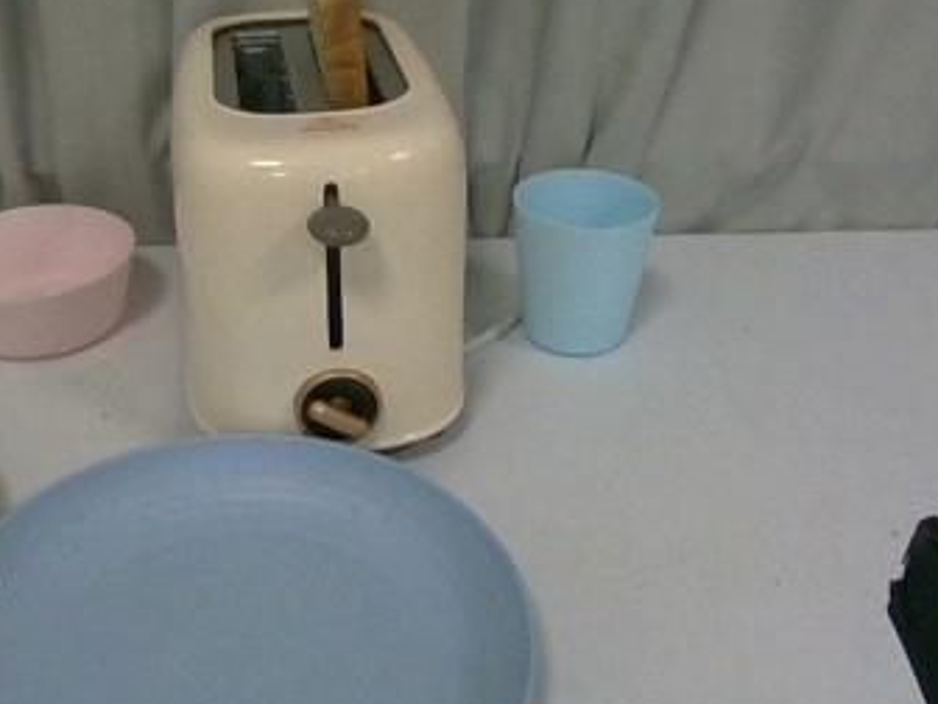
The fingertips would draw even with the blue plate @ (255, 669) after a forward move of 21.7 cm.
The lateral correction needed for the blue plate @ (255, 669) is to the left.
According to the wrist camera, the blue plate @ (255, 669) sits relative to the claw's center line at 25.6 cm down.
